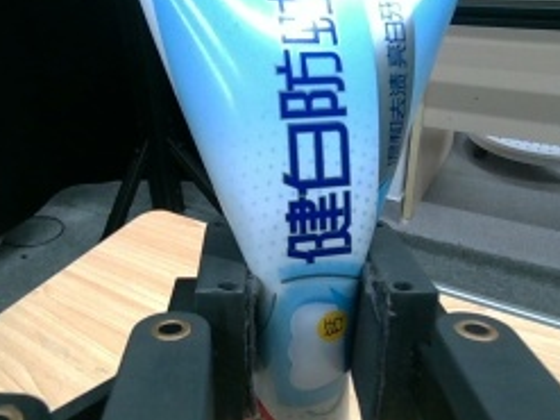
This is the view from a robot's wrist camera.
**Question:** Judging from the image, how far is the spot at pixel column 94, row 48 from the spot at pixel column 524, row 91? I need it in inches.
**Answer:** Best guess: 48.3 in.

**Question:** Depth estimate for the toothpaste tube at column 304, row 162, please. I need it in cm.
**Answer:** About 7.8 cm from the camera.

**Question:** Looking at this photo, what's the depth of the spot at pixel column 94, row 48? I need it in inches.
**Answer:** Maybe 59.3 in.

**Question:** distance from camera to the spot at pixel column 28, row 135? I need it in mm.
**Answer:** Looks like 1416 mm.

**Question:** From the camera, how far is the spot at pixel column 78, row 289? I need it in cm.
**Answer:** I'd estimate 45.3 cm.

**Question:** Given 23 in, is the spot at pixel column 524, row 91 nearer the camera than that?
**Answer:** no

